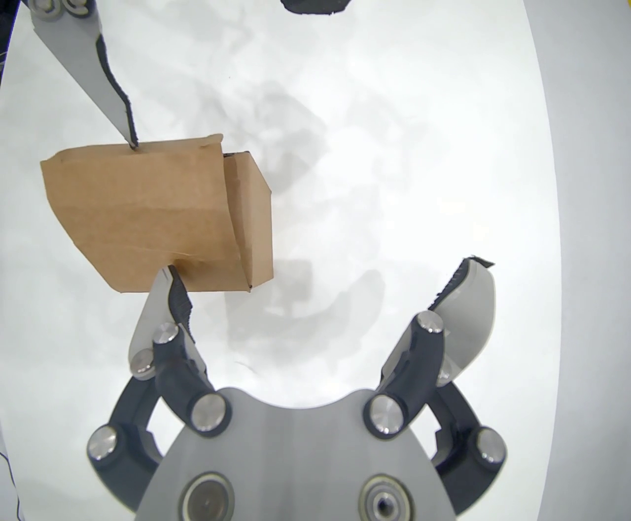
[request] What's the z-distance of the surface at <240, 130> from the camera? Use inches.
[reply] about 8.6 in
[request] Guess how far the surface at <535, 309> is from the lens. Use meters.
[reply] about 0.203 m
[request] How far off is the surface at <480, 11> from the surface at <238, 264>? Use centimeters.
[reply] about 33.4 cm
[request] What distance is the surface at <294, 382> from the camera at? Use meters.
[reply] about 0.215 m
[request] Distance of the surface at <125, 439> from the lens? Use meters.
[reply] about 0.061 m
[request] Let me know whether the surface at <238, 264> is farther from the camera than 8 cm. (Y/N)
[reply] Y
